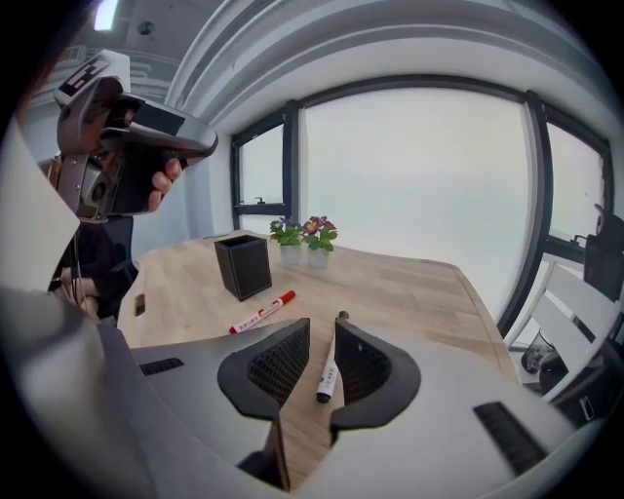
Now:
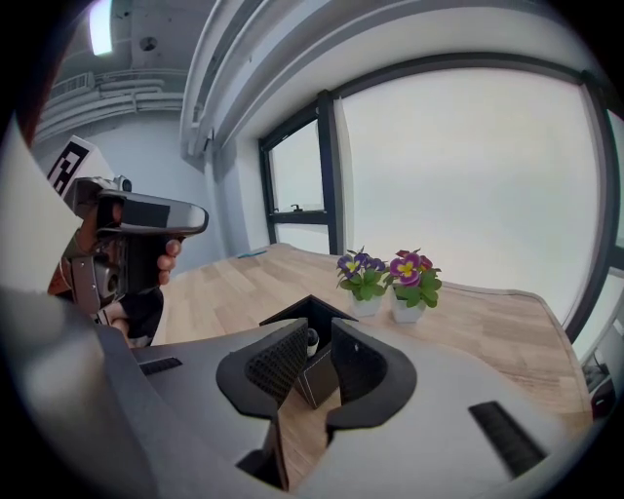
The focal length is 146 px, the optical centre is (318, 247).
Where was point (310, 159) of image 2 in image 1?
[275, 158]
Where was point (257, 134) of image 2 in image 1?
[231, 131]
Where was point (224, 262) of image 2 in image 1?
[191, 242]
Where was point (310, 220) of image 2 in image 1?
[271, 212]
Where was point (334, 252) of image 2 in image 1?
hidden
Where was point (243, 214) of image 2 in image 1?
[210, 204]
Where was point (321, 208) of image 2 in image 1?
[280, 201]
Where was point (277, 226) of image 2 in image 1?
[241, 217]
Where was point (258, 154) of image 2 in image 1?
[230, 149]
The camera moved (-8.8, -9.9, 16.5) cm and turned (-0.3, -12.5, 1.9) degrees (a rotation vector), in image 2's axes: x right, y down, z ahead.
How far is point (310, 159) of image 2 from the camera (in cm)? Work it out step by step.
In image 1: (275, 158)
Lens distortion: too large to triangulate
Depth ≈ 103.9 cm
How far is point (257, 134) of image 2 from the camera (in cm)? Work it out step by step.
In image 1: (231, 131)
Lens distortion: too large to triangulate
Depth ≈ 122.0 cm
